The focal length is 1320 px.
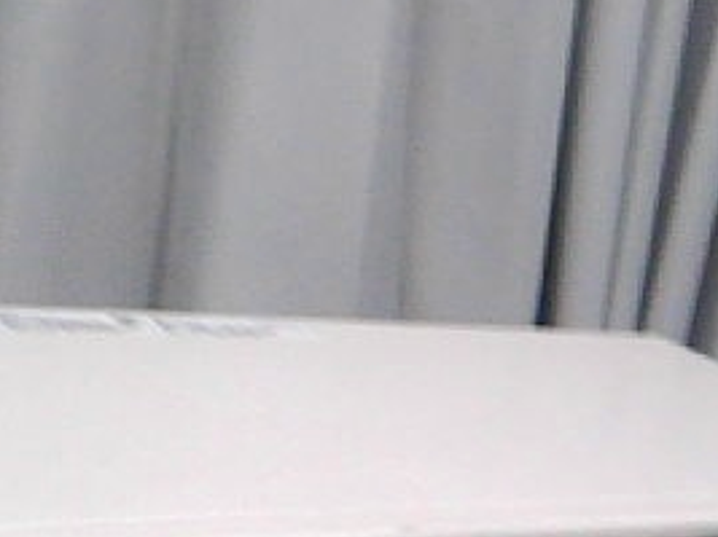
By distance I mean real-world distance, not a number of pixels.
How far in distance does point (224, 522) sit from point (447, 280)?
1.517 feet

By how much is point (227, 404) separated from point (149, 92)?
309 mm

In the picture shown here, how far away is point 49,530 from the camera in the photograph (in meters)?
0.286

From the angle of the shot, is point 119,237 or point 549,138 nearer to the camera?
point 119,237

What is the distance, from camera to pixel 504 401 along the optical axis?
439 millimetres

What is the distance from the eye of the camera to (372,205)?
2.271 ft

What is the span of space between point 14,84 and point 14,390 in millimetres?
268

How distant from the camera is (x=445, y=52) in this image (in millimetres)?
721

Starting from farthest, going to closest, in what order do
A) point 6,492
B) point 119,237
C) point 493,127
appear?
1. point 493,127
2. point 119,237
3. point 6,492

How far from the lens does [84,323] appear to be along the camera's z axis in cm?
45.4

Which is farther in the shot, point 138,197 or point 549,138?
point 549,138

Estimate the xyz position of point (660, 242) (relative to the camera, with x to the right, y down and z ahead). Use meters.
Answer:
(0.187, -0.016, 0.808)

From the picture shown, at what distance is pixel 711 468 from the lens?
0.393m

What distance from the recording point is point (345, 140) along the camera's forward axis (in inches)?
26.66

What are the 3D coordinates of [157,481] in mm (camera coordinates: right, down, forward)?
(-47, 51, 320)

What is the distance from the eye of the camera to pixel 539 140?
2.452 ft

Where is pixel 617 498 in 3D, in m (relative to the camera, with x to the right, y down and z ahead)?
(0.070, 0.062, 0.354)

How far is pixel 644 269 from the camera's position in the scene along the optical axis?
2.619 feet

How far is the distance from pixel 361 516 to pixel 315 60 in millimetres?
386

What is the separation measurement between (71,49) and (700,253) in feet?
1.337

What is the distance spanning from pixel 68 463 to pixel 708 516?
0.546 ft

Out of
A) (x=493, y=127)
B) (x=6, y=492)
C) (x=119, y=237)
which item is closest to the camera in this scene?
(x=6, y=492)

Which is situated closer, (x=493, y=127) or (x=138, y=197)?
(x=138, y=197)
